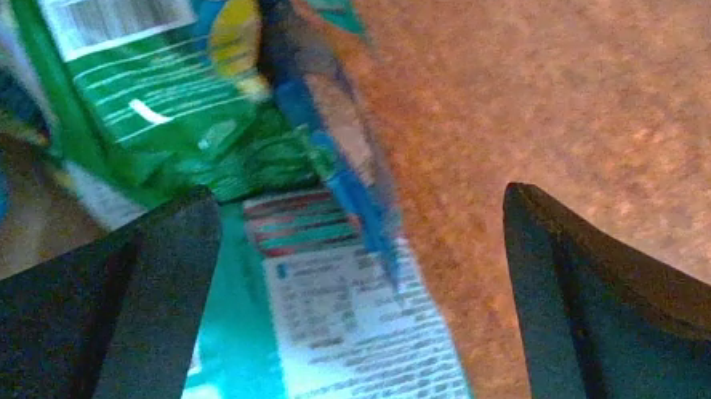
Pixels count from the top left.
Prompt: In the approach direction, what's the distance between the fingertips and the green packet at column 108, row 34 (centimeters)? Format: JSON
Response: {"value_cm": 3.3}

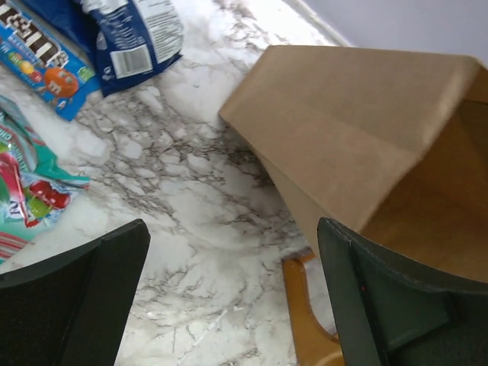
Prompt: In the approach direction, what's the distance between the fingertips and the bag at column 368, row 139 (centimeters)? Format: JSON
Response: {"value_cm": 7.7}

